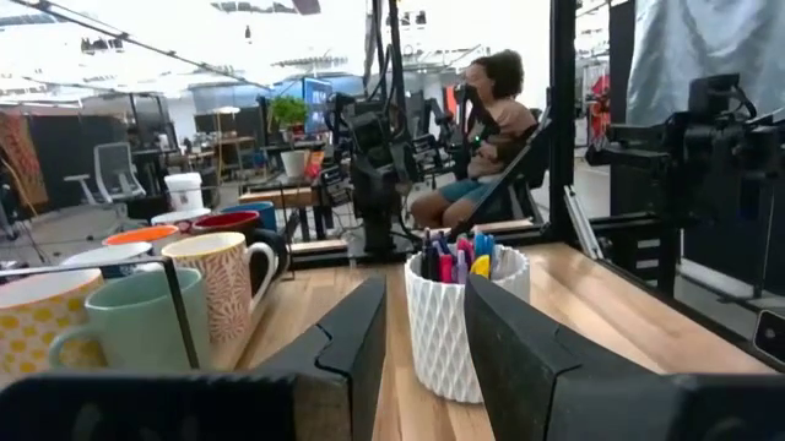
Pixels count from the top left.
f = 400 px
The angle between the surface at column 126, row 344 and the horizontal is 82 deg.
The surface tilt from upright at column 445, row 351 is 2 deg.
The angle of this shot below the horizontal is 14 deg.
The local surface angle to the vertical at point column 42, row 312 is 13 deg.
